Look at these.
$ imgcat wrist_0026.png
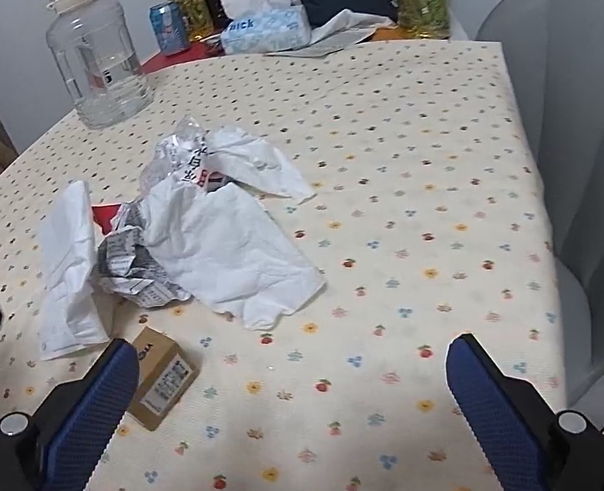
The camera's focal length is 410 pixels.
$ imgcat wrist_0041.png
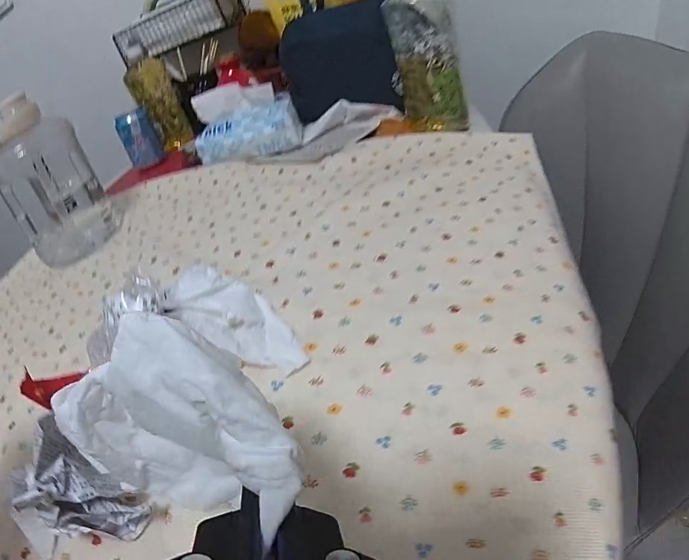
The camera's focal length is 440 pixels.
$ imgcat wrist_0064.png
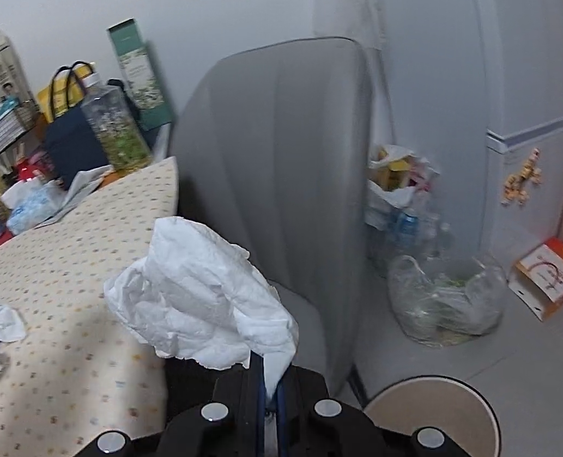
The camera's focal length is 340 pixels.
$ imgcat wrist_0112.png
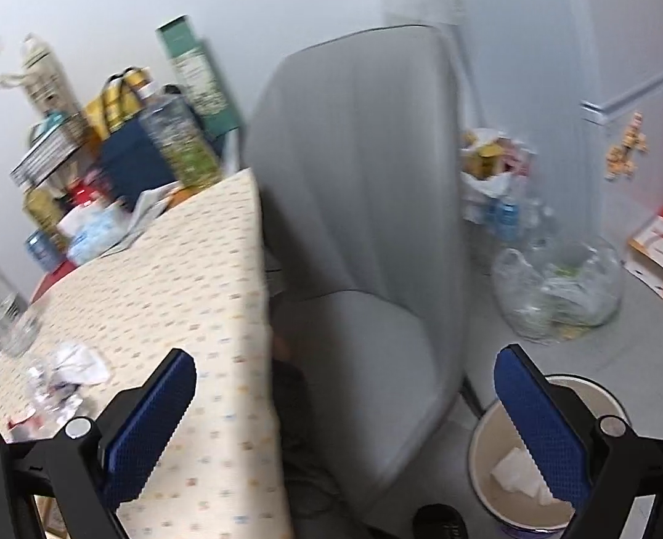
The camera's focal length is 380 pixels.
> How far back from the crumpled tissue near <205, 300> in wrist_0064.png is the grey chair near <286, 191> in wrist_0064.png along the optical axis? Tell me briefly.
17.7 inches.
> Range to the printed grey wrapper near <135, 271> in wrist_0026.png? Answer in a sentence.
Its depth is about 9.5 inches.
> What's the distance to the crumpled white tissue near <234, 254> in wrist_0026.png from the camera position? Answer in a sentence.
Its depth is about 9.8 inches.
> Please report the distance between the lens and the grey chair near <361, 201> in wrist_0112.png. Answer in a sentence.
The depth is 24.4 inches.
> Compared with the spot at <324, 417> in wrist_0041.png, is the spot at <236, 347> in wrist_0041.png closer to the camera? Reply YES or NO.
NO.
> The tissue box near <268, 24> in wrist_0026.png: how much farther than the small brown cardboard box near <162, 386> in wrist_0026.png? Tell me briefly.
Approximately 15.2 inches.
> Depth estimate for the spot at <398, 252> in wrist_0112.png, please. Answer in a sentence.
I'd say 23.4 inches.
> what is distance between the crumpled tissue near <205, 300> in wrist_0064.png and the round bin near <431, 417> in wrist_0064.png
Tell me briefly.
About 24.2 inches, straight-line.
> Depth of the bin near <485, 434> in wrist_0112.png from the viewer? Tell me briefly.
About 19.5 inches from the camera.
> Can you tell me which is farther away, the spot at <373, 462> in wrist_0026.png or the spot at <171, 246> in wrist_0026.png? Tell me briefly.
The spot at <171, 246> in wrist_0026.png.
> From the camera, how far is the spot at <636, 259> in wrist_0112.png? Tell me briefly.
Looks like 34.7 inches.
